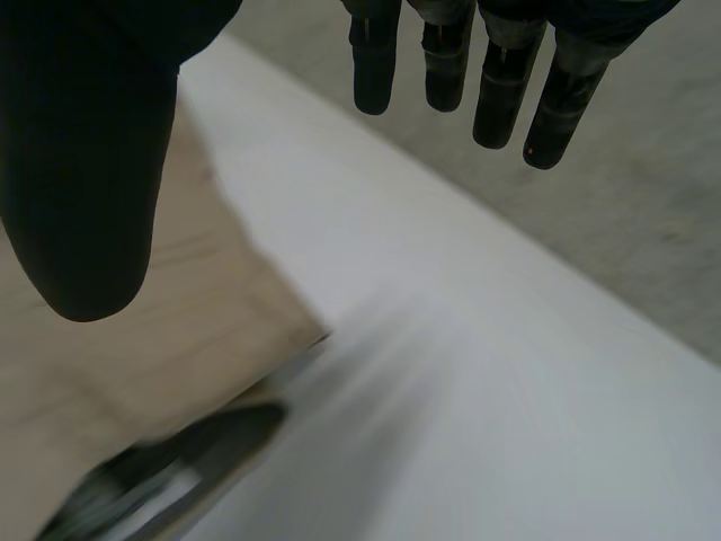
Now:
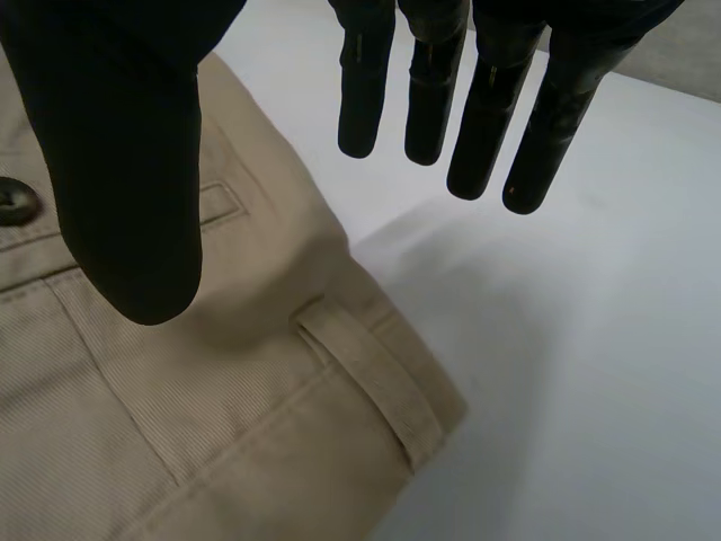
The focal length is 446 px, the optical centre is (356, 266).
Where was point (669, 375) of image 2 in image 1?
[405, 406]
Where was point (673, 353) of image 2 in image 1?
[412, 392]
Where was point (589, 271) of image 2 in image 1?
[377, 329]
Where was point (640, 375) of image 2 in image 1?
[387, 404]
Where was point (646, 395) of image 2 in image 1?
[387, 417]
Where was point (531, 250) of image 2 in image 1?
[341, 308]
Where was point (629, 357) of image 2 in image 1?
[384, 392]
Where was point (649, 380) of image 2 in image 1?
[392, 408]
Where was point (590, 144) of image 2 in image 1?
[406, 233]
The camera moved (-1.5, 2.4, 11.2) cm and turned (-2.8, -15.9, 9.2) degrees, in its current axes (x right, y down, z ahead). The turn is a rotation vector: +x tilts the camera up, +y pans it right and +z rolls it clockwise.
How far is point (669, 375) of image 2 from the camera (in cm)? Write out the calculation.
Match in image 1: (405, 406)
Lens distortion: small
With the camera's turn undone = (405, 406) rotated by (2.8, 15.9, -9.2) degrees = (558, 372)
Shift in x = 558 - 669 = -111 px
Pixels from centre = 558 - 356 = 202 px
Depth = (focal length * move right - pixels from centre * move ahead) / shift = (446 * (-1.5) - 202 * 11.2) / (-111) = (-669 - 2262.4) / (-111) = -2931.4 / (-111) = 26.4 cm
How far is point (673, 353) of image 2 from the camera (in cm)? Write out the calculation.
Match in image 1: (412, 392)
Lens distortion: small
With the camera's turn undone = (412, 392) rotated by (2.8, 15.9, -9.2) degrees = (564, 357)
Shift in x = 564 - 673 = -109 px
Pixels from centre = 564 - 356 = 208 px
Depth = (focal length * move right - pixels from centre * move ahead) / shift = (446 * (-1.5) - 208 * 11.2) / (-109) = (-669 - 2329.6) / (-109) = -2998.6 / (-109) = 27.5 cm
